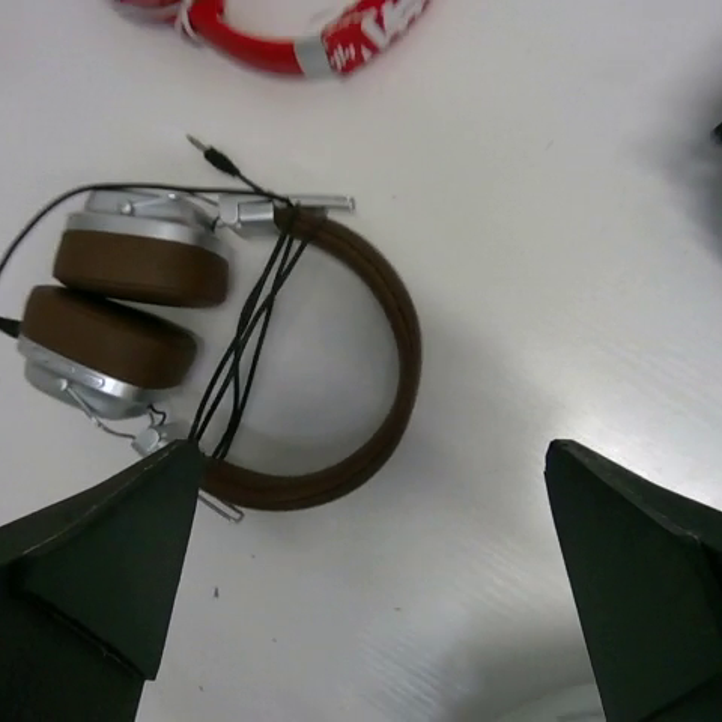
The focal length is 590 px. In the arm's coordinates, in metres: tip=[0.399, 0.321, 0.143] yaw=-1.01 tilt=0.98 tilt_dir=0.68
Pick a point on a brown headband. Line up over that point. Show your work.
Brown headband: pixel (244, 488)
Going straight down, the gripper lands at: (428, 444)
Error right in the picture ≈ -0.089 m
Error up in the picture ≈ -0.022 m
Picture right, in the arm's axes = (cos(yaw), sin(yaw)) = (cos(-1.01), sin(-1.01)) = (0.532, -0.847)
Picture up, in the arm's axes = (-sin(yaw), cos(yaw)) = (0.847, 0.532)
Move = error right × picture right + error up × picture up = -0.089 × (0.532, -0.847) + (-0.022) × (0.847, 0.532) = (-0.066, 0.064) m
Goal = tip + move = (0.399, 0.321) + (-0.066, 0.064) = (0.333, 0.385) m
Length of the move = √((-0.066)² + 0.064²) = 0.092 m
Lined up already (within 0.02 m)? 0.092 ≥ 0.02, so no
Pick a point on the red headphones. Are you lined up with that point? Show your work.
Red headphones: pixel (367, 26)
Going straight down, the gripper lands at: (428, 444)
Error right in the picture ≈ -0.023 m
Error up in the picture ≈ 0.201 m
Picture right, in the arm's axes = (cos(yaw), sin(yaw)) = (cos(-1.01), sin(-1.01)) = (0.532, -0.847)
Picture up, in the arm's axes = (-sin(yaw), cos(yaw)) = (0.847, 0.532)
Move = error right × picture right + error up × picture up = -0.023 × (0.532, -0.847) + 0.201 × (0.847, 0.532) = (0.158, 0.126) m
Goal = tip + move = (0.399, 0.321) + (0.158, 0.126) = (0.557, 0.447) m
Length of the move = √(0.158² + 0.126²) = 0.202 m
Lined up (within 0.02 m)? 0.202 ≥ 0.02, so no
